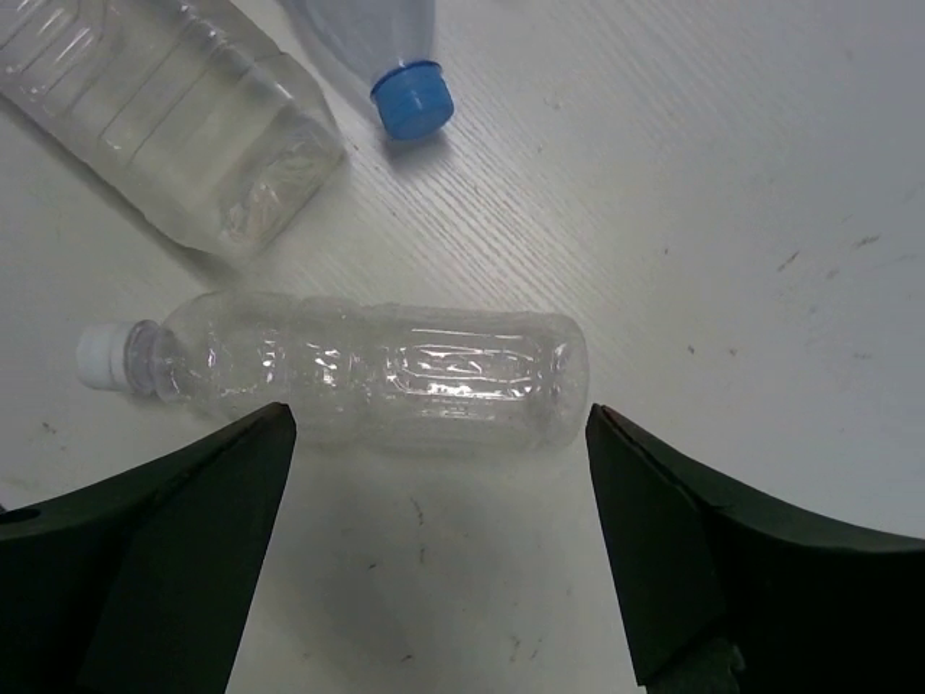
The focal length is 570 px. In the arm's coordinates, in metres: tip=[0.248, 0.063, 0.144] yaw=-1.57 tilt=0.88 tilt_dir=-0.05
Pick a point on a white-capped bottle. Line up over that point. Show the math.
White-capped bottle: at (383, 369)
Where the gripper would land: (431, 386)
Offset right in the image: about -0.024 m
Offset up in the image: about 0.008 m
Image right, in the arm's axes = (cos(yaw), sin(yaw)) = (cos(-1.57), sin(-1.57)) = (0.001, -1.000)
Image up, in the arm's axes = (-sin(yaw), cos(yaw)) = (1.000, 0.001)
Move = offset right * image right + offset up * image up = -0.024 * (0.001, -1.000) + 0.008 * (1.000, 0.001) = (0.008, 0.024) m
Target = tip + move = (0.248, 0.063) + (0.008, 0.024) = (0.256, 0.087) m
Distance to move = sqrt(0.008^2 + 0.024^2) = 0.025 m
Lined up before the move (within 0.02 m)? 0.025 >= 0.02, so no
